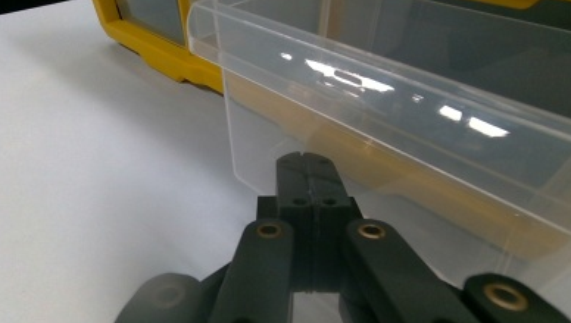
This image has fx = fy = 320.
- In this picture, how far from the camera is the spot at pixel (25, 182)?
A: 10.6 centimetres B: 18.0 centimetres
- B
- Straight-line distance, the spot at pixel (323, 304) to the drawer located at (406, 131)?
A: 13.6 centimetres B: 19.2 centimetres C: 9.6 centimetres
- C
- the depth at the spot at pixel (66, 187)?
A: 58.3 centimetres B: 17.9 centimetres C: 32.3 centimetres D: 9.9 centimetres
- B
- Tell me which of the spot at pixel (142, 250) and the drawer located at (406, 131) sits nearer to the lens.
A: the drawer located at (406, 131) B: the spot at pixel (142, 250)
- A
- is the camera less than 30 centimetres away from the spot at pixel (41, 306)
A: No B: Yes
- B
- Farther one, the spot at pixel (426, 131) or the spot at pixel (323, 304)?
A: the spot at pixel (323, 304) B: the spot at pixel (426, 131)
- A
